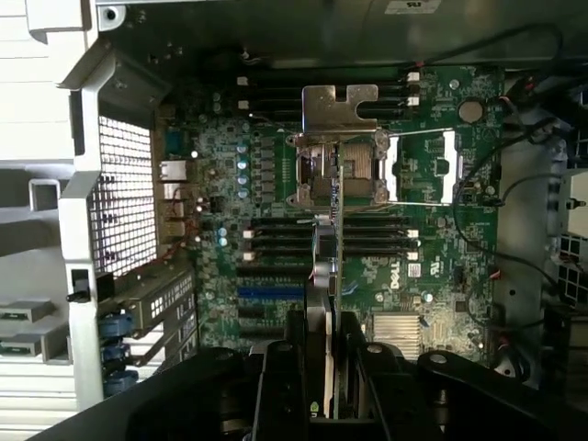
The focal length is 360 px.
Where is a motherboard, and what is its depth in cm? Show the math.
Pixel: (242, 193)
Edges: (158, 201), (451, 212)
Span in the image = √((451 − 158)² + (212 − 201)²) = 293 px
True span ≈ 26.5 cm
Distance from the camera = focal length × true span / span in the image = 360 × 26.5 / 293 = 32.6 cm
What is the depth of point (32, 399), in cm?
40.0
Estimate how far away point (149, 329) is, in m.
0.254
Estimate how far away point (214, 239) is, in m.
0.348
